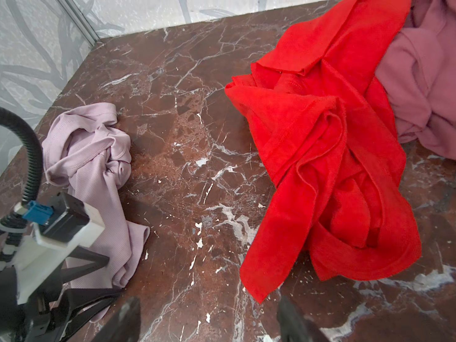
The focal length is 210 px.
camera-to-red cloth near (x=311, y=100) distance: 19.6 cm.
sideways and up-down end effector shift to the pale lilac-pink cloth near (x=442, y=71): 23.7 cm right and 9.0 cm up.
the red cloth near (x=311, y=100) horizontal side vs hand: Right.
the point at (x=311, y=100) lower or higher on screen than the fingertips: Higher.
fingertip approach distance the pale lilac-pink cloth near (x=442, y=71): 16.8 cm.
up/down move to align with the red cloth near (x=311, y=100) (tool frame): 6.7 cm up.
